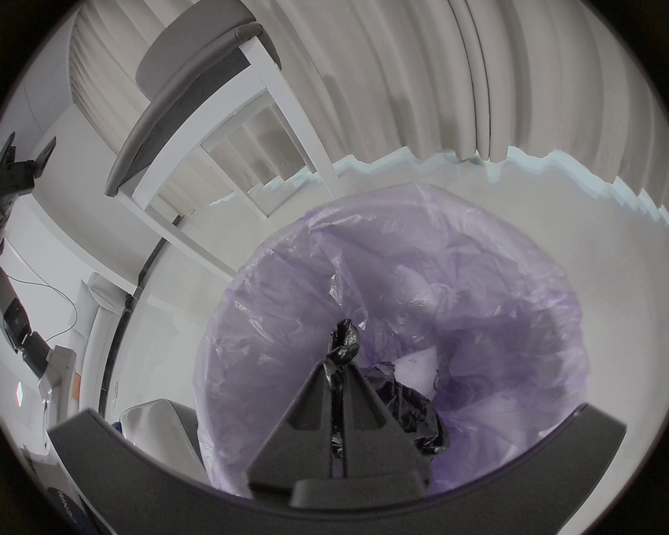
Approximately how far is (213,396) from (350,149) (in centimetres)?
76.5

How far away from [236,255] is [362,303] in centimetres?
65.4

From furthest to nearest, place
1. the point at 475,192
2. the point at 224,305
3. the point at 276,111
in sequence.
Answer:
1. the point at 276,111
2. the point at 475,192
3. the point at 224,305

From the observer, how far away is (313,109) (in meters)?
0.51

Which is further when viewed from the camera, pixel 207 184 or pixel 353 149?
pixel 207 184

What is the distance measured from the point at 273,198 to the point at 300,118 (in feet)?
2.17

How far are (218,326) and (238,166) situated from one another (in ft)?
3.56

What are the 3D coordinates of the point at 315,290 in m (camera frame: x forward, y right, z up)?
(0.170, -0.017, -0.021)

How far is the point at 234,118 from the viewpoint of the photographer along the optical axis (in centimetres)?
39.3

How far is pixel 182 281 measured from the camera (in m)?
0.82

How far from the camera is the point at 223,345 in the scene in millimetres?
125

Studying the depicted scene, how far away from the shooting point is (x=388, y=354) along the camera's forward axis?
20.0cm

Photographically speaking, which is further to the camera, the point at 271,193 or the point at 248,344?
the point at 271,193

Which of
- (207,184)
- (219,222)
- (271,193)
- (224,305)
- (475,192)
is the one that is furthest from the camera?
(207,184)

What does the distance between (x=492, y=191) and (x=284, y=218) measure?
65.8 centimetres

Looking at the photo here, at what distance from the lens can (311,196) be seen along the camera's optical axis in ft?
2.12

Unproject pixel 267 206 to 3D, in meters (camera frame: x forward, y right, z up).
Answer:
(0.782, -0.310, 0.288)

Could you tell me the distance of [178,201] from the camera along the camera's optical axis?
1633 millimetres

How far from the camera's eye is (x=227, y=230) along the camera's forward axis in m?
0.87

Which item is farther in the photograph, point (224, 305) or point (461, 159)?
point (461, 159)

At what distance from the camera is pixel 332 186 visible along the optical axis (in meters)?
0.29

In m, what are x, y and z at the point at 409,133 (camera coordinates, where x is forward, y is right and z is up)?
(0.439, 0.226, 0.404)
